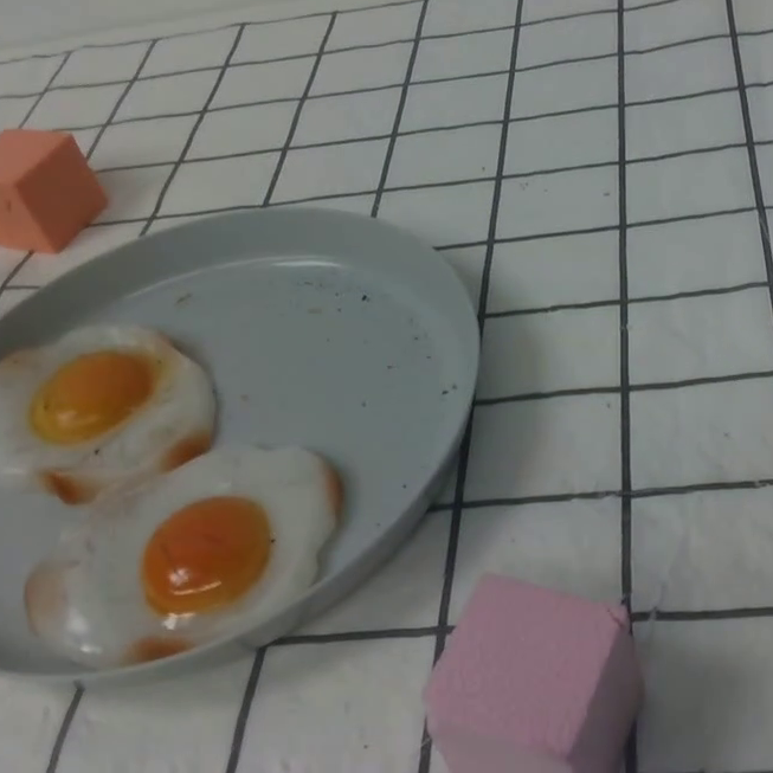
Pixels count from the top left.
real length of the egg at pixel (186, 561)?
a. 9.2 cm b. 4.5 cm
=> a
